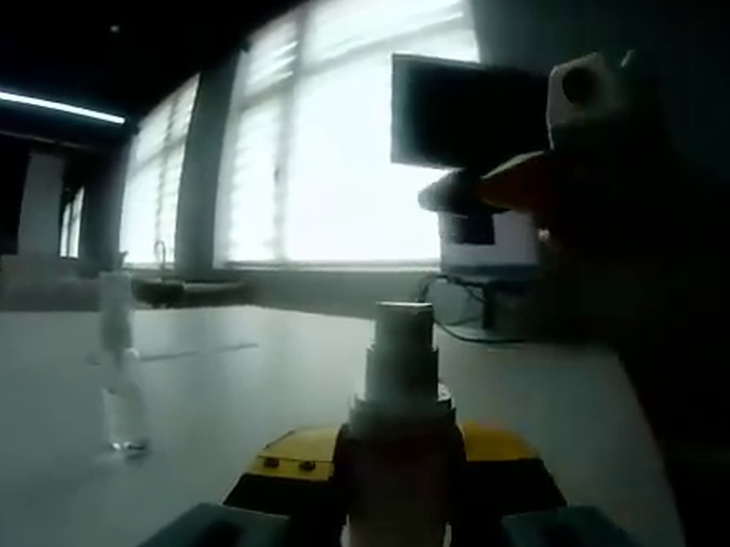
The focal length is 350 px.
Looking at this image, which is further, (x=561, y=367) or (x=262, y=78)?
(x=262, y=78)

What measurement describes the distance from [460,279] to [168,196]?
9.246 feet

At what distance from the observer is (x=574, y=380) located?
1.106 feet

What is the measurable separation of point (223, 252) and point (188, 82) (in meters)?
2.004

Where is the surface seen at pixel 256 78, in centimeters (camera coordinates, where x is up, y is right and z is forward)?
(137.5, -78.6, 212.5)

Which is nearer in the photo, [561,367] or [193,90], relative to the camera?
[561,367]

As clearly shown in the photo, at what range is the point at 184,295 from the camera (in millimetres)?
1627

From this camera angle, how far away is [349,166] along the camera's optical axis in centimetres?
163.8

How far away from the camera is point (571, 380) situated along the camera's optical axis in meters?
0.338

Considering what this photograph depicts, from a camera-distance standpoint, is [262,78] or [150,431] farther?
[262,78]

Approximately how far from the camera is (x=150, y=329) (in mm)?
642

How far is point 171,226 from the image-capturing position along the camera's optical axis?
2.599 m

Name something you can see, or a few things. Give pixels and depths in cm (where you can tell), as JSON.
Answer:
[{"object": "dark monitor", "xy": [463, 115], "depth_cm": 91.9}, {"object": "small clear plastic cover", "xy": [123, 388]}]

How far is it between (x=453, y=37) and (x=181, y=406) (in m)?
1.721

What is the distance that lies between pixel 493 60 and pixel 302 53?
1.271m

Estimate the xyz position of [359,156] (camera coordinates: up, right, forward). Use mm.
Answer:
(557, -31, 1607)

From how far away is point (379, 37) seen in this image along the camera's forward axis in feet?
5.170

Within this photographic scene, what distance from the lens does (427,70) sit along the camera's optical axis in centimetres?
92.1
